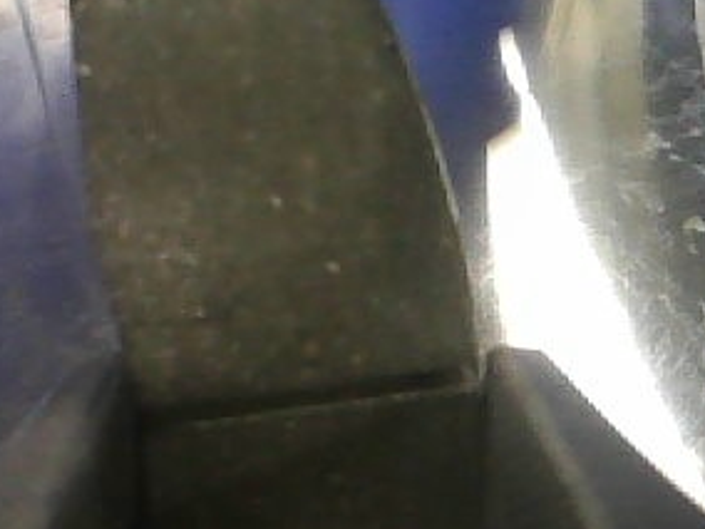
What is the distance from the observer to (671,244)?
0.548m

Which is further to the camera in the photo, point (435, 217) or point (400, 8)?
point (400, 8)

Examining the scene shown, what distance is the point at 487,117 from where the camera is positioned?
59.3 centimetres

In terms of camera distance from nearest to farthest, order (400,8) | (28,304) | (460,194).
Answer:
1. (28,304)
2. (460,194)
3. (400,8)

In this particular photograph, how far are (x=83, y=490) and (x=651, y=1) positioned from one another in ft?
2.081

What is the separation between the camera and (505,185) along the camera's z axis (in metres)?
0.562

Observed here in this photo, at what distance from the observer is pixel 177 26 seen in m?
0.104

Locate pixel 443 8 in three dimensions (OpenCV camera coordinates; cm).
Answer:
(4.9, -13.8, 65.2)

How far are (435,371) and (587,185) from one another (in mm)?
460

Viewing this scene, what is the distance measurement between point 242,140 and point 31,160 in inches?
17.87

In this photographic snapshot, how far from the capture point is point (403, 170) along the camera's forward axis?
112 millimetres

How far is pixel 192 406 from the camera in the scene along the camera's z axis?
0.122 m

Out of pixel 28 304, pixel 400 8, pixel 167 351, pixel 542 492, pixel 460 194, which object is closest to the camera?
pixel 542 492

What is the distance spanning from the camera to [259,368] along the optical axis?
0.121 meters

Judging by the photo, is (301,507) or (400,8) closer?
(301,507)

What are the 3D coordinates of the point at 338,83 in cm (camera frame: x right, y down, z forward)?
(-0.1, -1.6, 10.9)

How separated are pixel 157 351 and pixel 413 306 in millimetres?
25

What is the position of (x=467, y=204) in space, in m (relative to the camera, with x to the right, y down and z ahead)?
(0.051, -0.027, 0.548)

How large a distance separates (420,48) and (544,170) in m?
0.100

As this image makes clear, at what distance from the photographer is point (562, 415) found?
10.2cm

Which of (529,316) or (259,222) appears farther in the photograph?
(529,316)

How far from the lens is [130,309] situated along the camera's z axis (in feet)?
0.368
